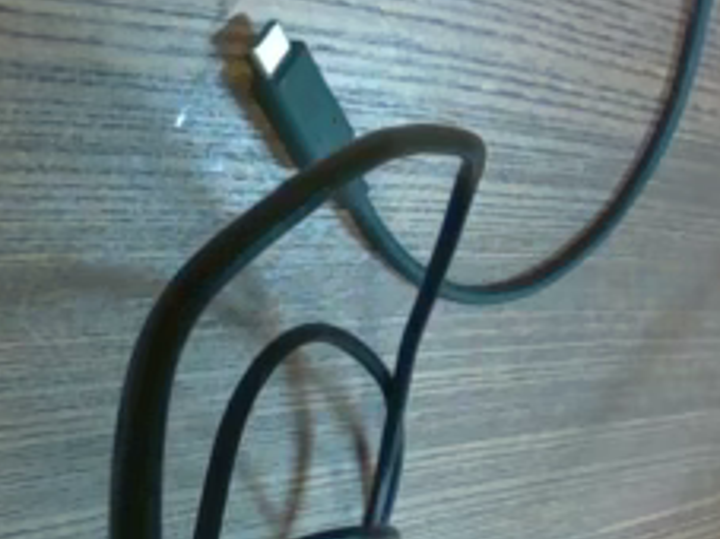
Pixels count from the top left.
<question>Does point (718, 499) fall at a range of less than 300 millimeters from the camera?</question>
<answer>No.</answer>
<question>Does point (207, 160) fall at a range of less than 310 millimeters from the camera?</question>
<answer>Yes.</answer>
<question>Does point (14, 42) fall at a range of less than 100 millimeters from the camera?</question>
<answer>No.</answer>
